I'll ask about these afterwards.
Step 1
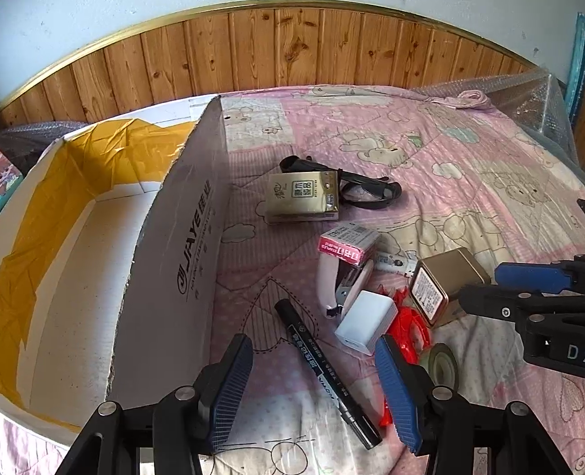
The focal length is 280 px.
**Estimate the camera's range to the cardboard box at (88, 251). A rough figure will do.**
Roughly 27 cm

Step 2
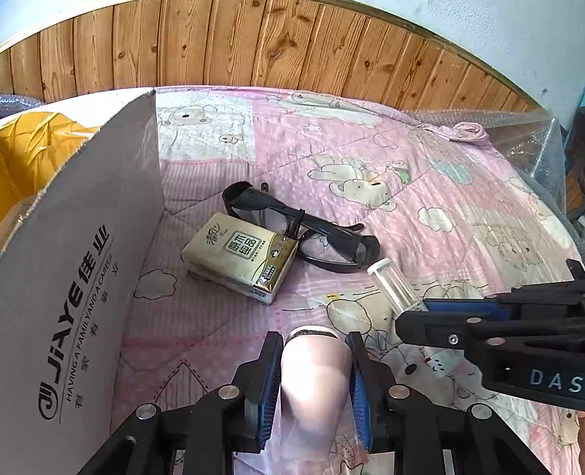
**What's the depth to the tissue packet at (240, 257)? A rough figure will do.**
Roughly 19 cm

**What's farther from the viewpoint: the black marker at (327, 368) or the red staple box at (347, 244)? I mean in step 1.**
The red staple box

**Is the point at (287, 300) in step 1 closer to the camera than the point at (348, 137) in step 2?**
Yep

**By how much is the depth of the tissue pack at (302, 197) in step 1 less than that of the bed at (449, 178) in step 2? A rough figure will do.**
13 cm

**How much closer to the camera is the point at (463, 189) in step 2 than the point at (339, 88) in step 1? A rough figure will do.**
16 cm

